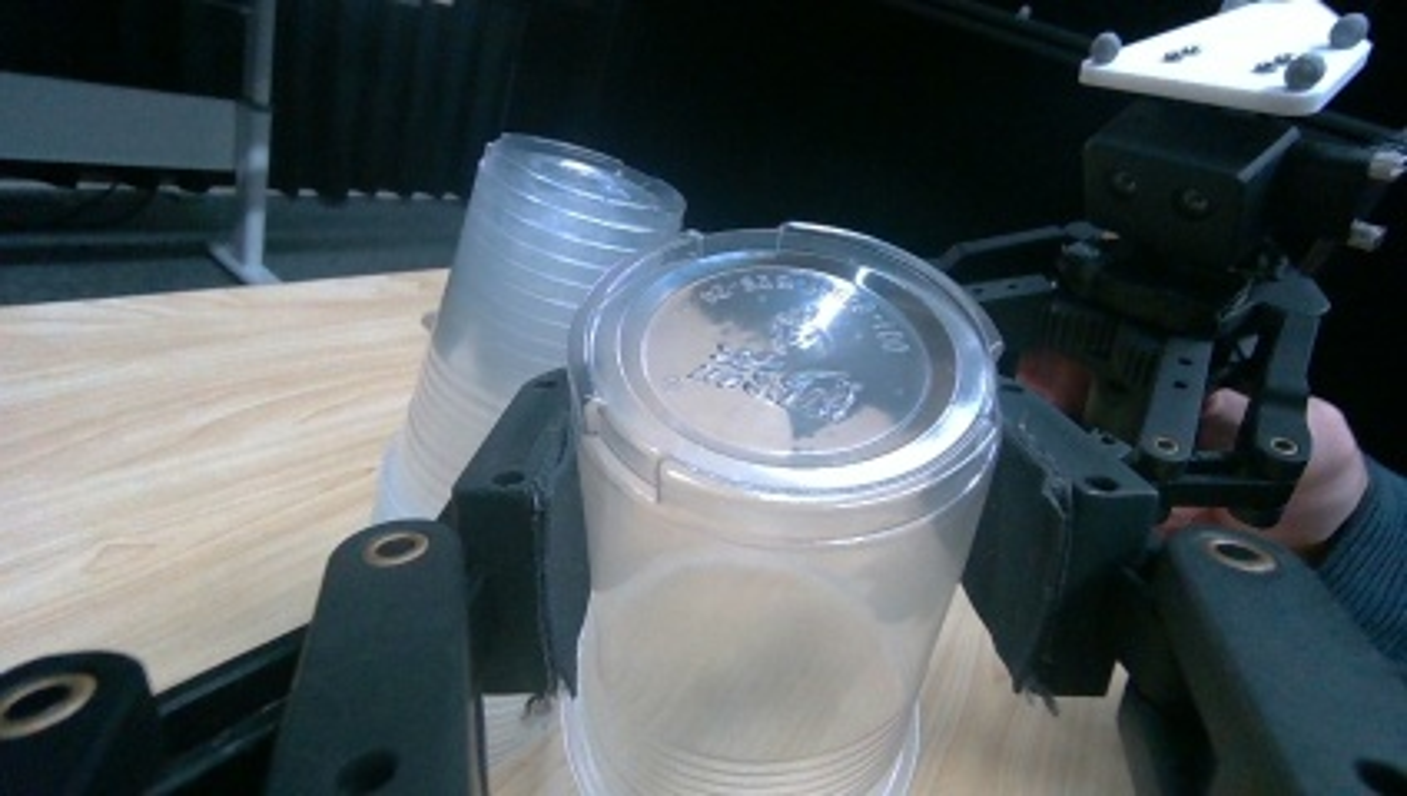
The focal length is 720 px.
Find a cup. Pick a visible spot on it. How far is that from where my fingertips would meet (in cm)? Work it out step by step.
Where the fingertips would meet: at (764, 446), depth ≈ 11.4 cm
Cup: at (784, 356), depth ≈ 8.6 cm
Ahead = object depth - fingertip depth = 8.6 - 11.4 = -2.8 cm
Right of the fingertips ≈ 0.0 cm
Down from the fingertips ≈ -1.3 cm
Total distance = √(ahead² + right² + down²) = √((-2.8)² + 0.0² + (-1.3)²) = 3.1 cm
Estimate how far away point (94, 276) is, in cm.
146.3
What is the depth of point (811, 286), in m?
0.097
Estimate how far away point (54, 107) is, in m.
1.300
